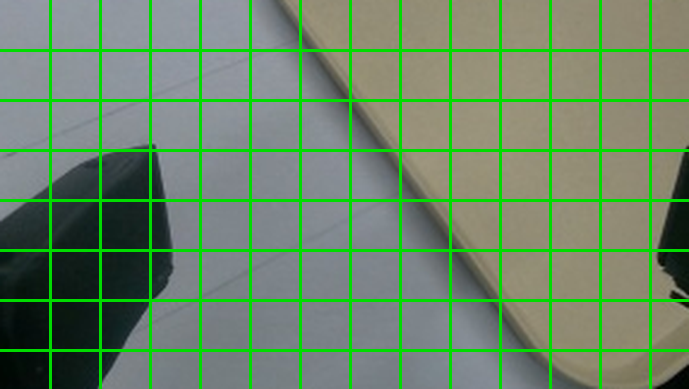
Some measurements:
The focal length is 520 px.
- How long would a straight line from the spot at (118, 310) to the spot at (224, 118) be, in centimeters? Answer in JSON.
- {"value_cm": 15.4}
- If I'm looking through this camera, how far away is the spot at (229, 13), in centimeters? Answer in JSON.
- {"value_cm": 25.1}
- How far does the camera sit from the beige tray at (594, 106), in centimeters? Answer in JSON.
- {"value_cm": 23.1}
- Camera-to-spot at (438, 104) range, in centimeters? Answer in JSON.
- {"value_cm": 23.0}
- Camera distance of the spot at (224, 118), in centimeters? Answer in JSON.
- {"value_cm": 22.4}
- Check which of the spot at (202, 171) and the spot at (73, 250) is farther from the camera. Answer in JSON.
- {"value": "spot at (202, 171)"}
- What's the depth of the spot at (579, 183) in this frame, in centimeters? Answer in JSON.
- {"value_cm": 21.3}
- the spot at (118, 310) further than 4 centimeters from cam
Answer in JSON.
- {"value": true}
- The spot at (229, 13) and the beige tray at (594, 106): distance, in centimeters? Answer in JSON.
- {"value_cm": 17.4}
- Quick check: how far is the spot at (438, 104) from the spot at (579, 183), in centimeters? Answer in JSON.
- {"value_cm": 6.9}
